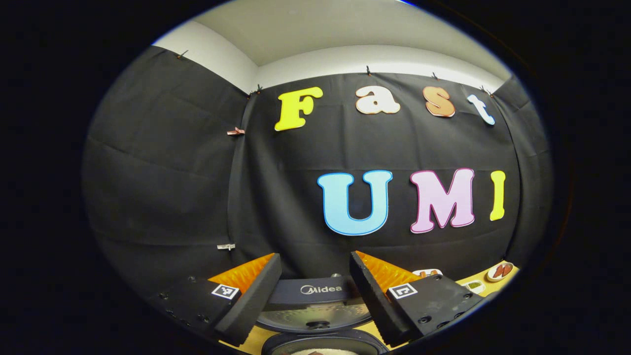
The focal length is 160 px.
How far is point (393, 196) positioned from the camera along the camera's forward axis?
24.86 inches

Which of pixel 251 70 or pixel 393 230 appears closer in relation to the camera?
pixel 393 230

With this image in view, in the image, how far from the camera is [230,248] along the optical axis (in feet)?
2.284

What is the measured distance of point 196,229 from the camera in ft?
1.835

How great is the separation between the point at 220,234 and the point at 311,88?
1160 millimetres

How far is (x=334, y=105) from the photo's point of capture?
840 mm

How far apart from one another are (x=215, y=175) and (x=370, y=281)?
0.878 metres

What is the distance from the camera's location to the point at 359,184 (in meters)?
0.695

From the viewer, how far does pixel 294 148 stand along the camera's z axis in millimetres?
834

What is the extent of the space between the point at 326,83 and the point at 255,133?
62.3cm

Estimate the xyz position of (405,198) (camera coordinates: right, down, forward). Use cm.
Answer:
(39.7, 8.9, 60.9)

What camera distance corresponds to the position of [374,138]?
734mm

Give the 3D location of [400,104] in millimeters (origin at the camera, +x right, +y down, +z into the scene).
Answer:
(495, -510, 726)

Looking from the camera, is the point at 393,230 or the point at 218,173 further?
the point at 218,173

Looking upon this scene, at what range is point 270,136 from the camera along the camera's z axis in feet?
2.925

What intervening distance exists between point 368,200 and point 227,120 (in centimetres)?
97.5
